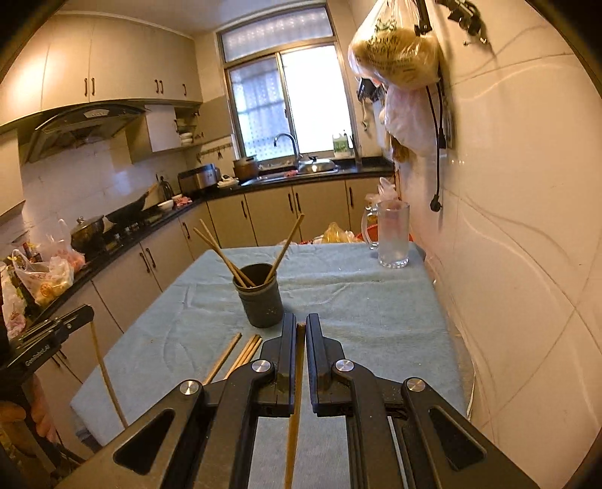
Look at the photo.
Give me the range from the camera to the spot at (383, 215). Tell me briefly.
Answer:
Close to 1.6 feet.
How much more distant from the viewpoint is the spot at (242, 89) than the spot at (123, 398)? Answer in a sentence.
Answer:
It's 5.0 feet farther away.
Calculate the distance from the spot at (225, 126) to the spot at (183, 368). Tell me briefly.
Answer:
Somewhere around 7.1 feet.
